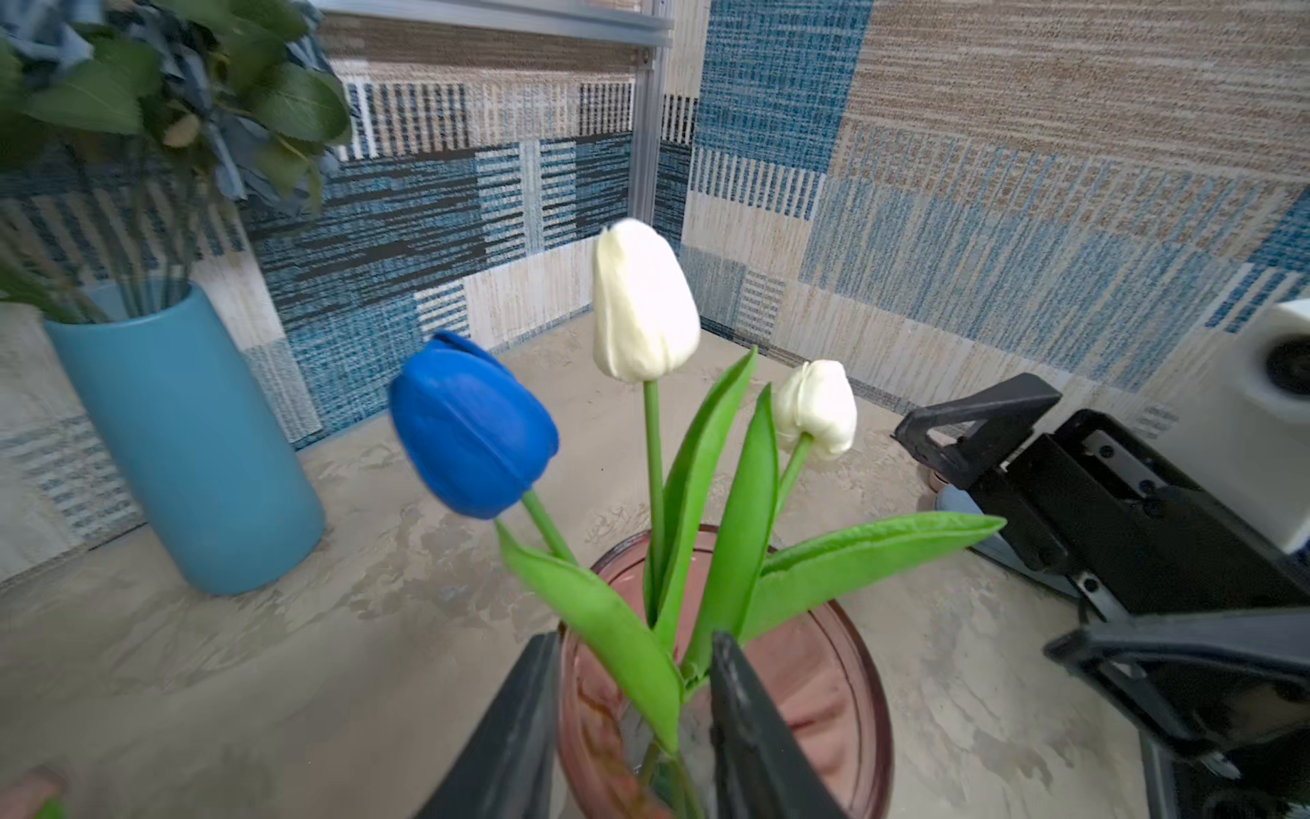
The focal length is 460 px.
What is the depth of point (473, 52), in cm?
51.0
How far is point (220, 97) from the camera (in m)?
0.251
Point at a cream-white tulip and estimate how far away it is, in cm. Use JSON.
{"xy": [648, 319], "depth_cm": 12.8}
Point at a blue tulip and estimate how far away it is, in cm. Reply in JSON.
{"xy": [479, 436], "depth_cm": 11.0}
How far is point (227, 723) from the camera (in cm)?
29.8
